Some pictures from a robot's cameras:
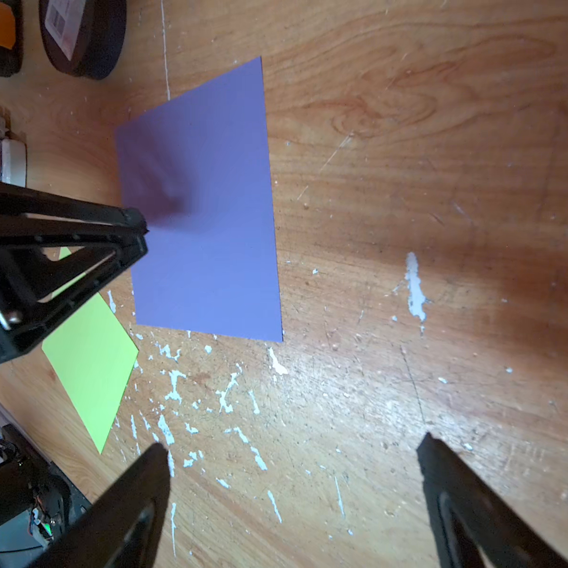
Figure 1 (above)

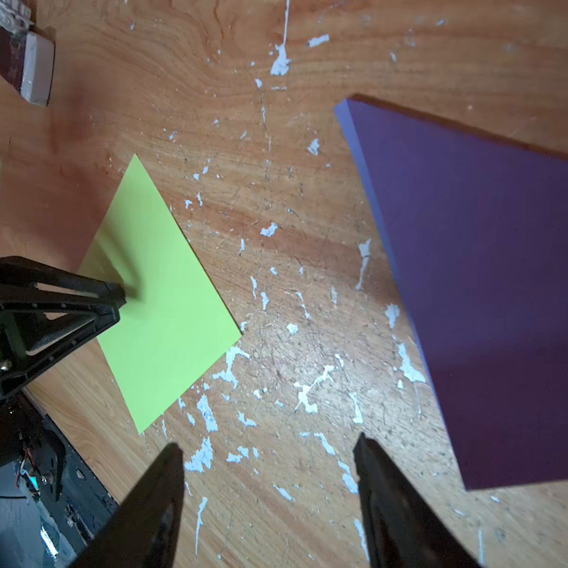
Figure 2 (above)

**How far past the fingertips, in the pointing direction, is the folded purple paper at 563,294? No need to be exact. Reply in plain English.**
For the fingertips to be even with the folded purple paper at 563,294, the arm must advance 0.03 m.

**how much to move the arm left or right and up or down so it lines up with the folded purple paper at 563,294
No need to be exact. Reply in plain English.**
Pointing the fingers straight at the folded purple paper at 563,294 calls for a shift of 0.10 m to the right and 0.04 m up.

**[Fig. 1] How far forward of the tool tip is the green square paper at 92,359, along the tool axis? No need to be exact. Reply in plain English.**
The fingertips would draw even with the green square paper at 92,359 after a forward move of 0.18 m.

